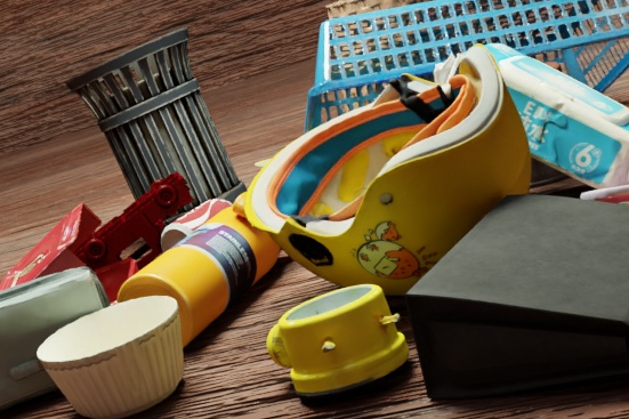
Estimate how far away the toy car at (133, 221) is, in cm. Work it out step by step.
Edges: (86, 265), (187, 185)
Actual span across the line of sight ≈ 15.0 cm
Span in pixels = sqrt((187 - 86)^2 + (265 - 185)^2) = 129 px
Focal length ≈ 1050 px
Depth = focal length * actual span / span in pixels = 1050 * 15.0 / 129 = 122.1 cm
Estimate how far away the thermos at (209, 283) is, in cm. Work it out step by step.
Edges: (121, 302), (230, 204)
Actual span across the line of sight ≈ 13.6 cm
Span in pixels = sqrt((230 - 121)^2 + (302 - 204)^2) = 147 px
Depth = focal length * actual span / span in pixels = 1050 * 13.6 / 147 = 97.1 cm
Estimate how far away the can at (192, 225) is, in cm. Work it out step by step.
Edges: (160, 247), (229, 201)
Actual span across the line of sight ≈ 9.3 cm
Span in pixels = sqrt((229 - 160)^2 + (247 - 201)^2) = 83 px
Depth = focal length * actual span / span in pixels = 1050 * 9.3 / 83 = 117.7 cm
